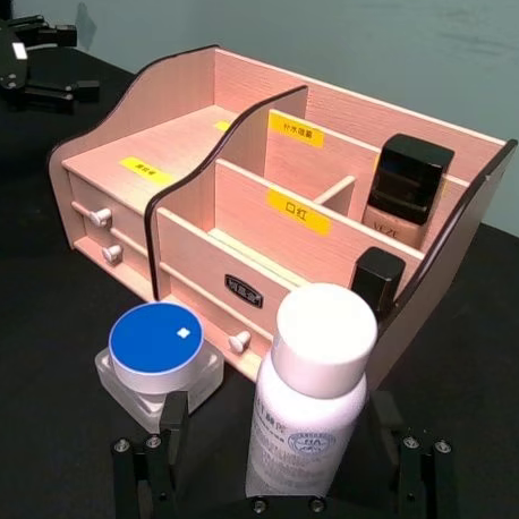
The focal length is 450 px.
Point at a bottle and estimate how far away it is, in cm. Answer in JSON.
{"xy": [312, 380], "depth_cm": 15.6}
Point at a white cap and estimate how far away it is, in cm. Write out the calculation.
Pixel: (324, 340)
Opposite edges: (301, 393), (341, 287)
Span in the image = √((341 − 301)² + (393 − 287)²) = 113 px
Real span ≈ 4.1 cm
Depth = focal length × real span ÷ span in the image = 450 × 4.1 ÷ 113 = 16.3 cm
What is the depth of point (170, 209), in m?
0.303
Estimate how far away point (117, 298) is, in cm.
35.1
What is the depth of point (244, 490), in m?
0.252
